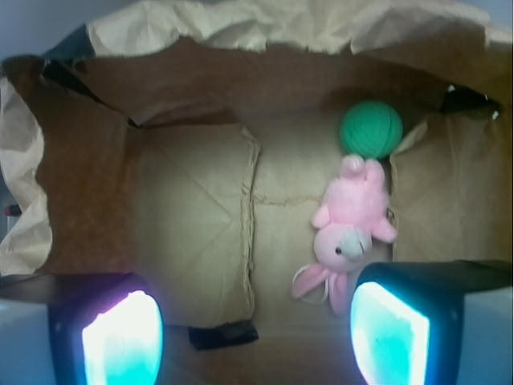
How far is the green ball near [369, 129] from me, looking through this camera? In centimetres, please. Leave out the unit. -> 16.5
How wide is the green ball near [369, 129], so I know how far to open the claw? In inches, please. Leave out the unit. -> 1.5
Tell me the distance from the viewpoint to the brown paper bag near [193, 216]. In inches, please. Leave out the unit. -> 7.9
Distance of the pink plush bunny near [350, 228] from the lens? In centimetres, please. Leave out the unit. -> 16.4
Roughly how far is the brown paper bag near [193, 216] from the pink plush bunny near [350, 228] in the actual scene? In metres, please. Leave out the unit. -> 0.111
